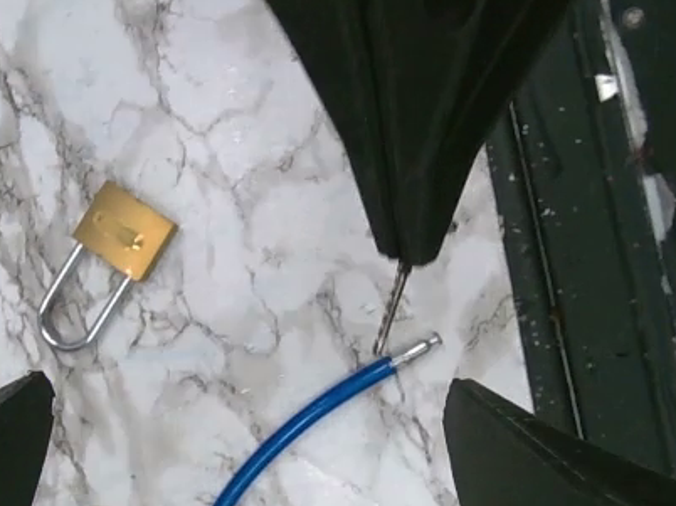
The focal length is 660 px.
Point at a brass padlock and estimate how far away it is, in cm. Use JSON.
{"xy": [120, 229], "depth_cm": 42.7}
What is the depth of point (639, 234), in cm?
39.0
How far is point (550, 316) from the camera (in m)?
0.400
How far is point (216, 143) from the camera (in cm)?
43.3
